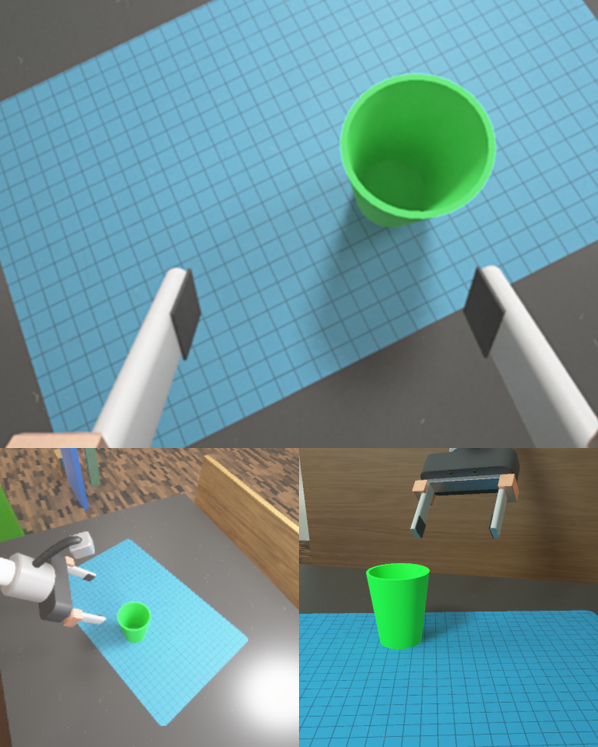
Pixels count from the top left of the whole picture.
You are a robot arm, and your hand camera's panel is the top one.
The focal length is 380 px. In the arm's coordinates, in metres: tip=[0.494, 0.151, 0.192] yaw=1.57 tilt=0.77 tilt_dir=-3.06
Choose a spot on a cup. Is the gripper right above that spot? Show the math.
Cup: pixel (416, 149)
Where the gripper would land if lowered straight down: (335, 291)
Offset right in the image ≈ 0.055 m
Offset up in the image ≈ 0.093 m
Image right, in the arm's axes = (cos(yaw), sin(yaw)) = (cos(1.57), sin(1.57)) = (0.001, 1.000)
Image up, in the arm's axes = (-sin(yaw), cos(yaw)) = (-1.000, 0.001)
Move = offset right × image right + offset up × image up = 0.055 × (0.001, 1.000) + 0.093 × (-1.000, 0.001) = (-0.093, 0.055) m
New position = tip + move = (0.494, 0.151) + (-0.093, 0.055) = (0.401, 0.206) m
Distance to move = √((-0.093)² + 0.055²) = 0.108 m
Lined up (within 0.02 m)? 0.108 ≥ 0.02, so no
